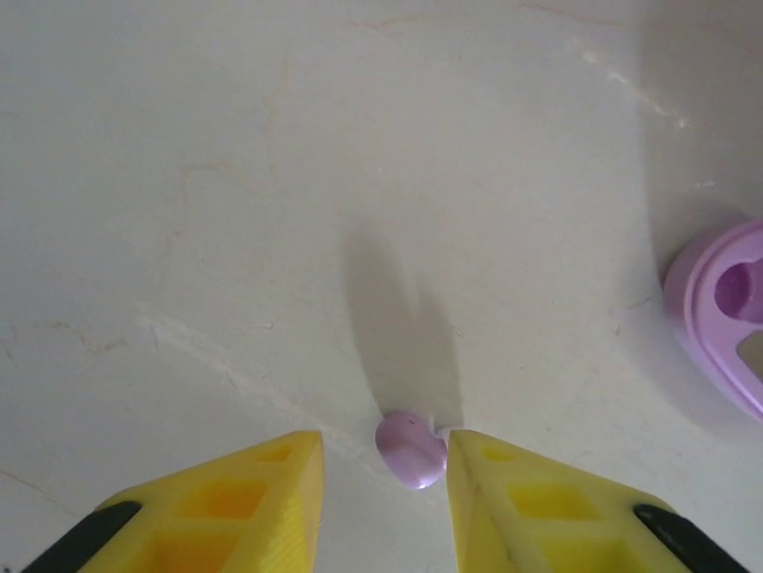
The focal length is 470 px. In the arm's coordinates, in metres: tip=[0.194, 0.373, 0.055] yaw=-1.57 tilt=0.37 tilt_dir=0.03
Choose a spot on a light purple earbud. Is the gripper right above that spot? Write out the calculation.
Light purple earbud: pixel (413, 449)
Going straight down, the gripper lands at: (387, 390)
Offset right in the picture ≈ 0.006 m
Offset up in the picture ≈ -0.011 m
Picture right, in the arm's axes = (cos(yaw), sin(yaw)) = (cos(-1.57), sin(-1.57)) = (0.001, -1.000)
Picture up, in the arm's axes = (-sin(yaw), cos(yaw)) = (1.000, 0.001)
Move = offset right × picture right + offset up × picture up = 0.006 × (0.001, -1.000) + (-0.011) × (1.000, 0.001) = (-0.011, -0.006) m
Target = tip + move = (0.194, 0.373) + (-0.011, -0.006) = (0.183, 0.367) m
Length of the move = √((-0.011)² + (-0.006)²) = 0.013 m
Lined up (within 0.02 m)? 0.013 < 0.02, so yes
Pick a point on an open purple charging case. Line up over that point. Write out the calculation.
Open purple charging case: pixel (721, 313)
Going straight down, the gripper lands at: (387, 390)
Offset right in the picture ≈ 0.080 m
Offset up in the picture ≈ 0.026 m
Picture right, in the arm's axes = (cos(yaw), sin(yaw)) = (cos(-1.57), sin(-1.57)) = (0.001, -1.000)
Picture up, in the arm's axes = (-sin(yaw), cos(yaw)) = (1.000, 0.001)
Move = offset right × picture right + offset up × picture up = 0.080 × (0.001, -1.000) + 0.026 × (1.000, 0.001) = (0.026, -0.080) m
Target = tip + move = (0.194, 0.373) + (0.026, -0.080) = (0.220, 0.293) m
Length of the move = √(0.026² + (-0.080)²) = 0.084 m
Lined up to begin with (within 0.02 m)? 0.084 ≥ 0.02, so no
